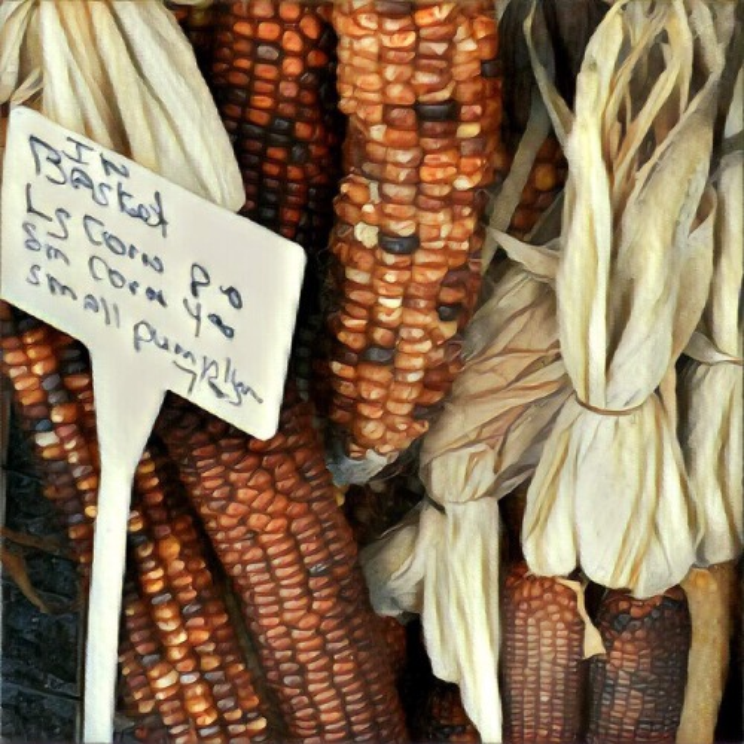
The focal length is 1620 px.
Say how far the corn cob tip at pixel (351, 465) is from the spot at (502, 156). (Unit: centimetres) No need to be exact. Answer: 11
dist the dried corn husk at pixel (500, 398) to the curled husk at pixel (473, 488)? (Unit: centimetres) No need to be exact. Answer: 3
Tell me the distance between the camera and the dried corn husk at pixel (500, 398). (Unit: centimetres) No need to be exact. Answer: 52
